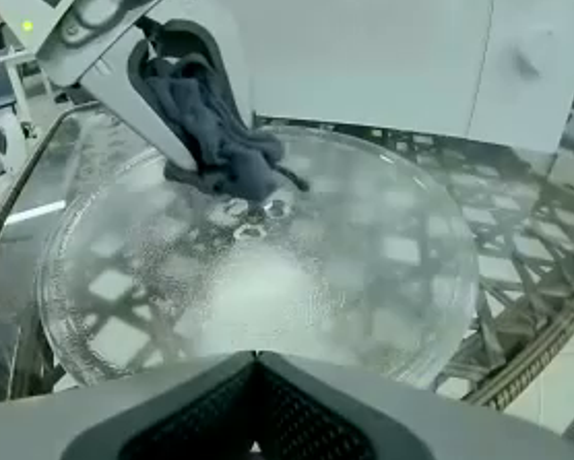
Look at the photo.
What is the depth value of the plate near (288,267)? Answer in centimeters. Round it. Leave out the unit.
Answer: 19
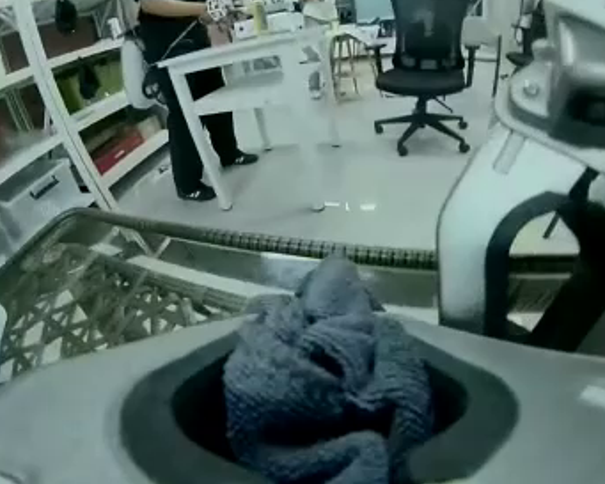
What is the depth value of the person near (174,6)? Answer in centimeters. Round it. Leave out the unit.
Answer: 81
